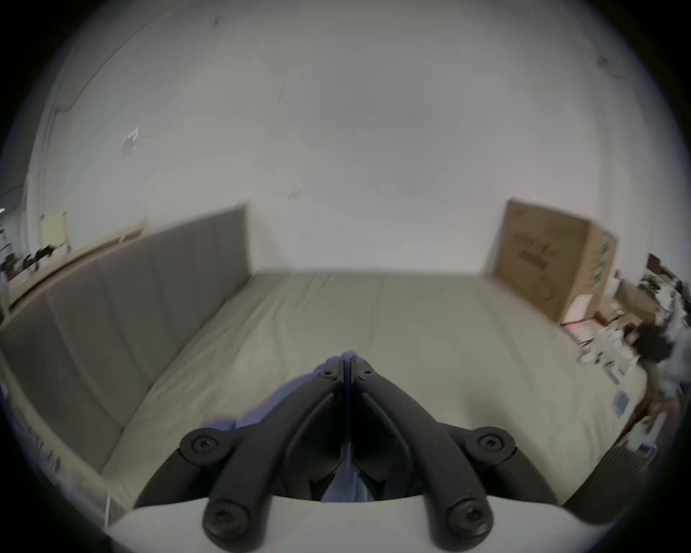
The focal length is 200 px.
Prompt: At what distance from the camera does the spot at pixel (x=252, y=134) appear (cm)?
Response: Roughly 82.4 centimeters

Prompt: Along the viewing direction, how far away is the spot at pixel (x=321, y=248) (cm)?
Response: Roughly 107.1 centimeters

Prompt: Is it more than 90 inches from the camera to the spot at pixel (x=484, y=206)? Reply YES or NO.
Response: NO

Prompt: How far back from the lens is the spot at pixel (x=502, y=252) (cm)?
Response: Roughly 106.0 centimeters

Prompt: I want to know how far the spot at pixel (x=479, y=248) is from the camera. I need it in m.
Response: Roughly 1.064 meters

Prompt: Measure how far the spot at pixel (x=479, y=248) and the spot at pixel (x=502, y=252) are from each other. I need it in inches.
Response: Roughly 7.5 inches

